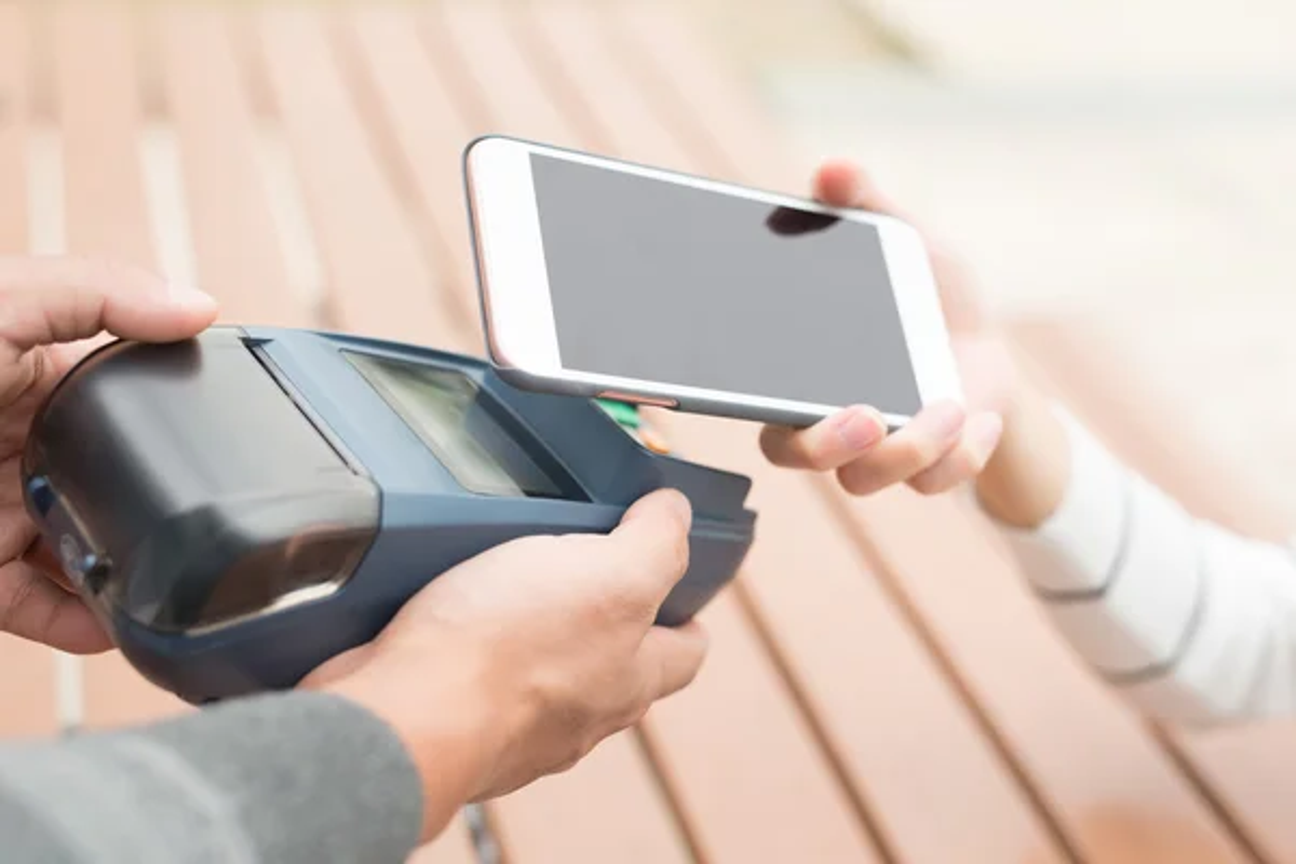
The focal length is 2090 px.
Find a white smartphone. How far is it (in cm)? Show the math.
Pixel: (698, 292)
Endpoints: (474, 240), (949, 348)
Size in pixels = sqrt((949 - 474)^2 + (348 - 240)^2) = 487 px
Real size ≈ 13.6 cm
Depth = focal length * real size / size in pixels = 2090 * 13.6 / 487 = 58.4 cm
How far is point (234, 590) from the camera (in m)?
0.461
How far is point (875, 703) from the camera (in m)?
0.701
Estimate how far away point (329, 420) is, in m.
0.498
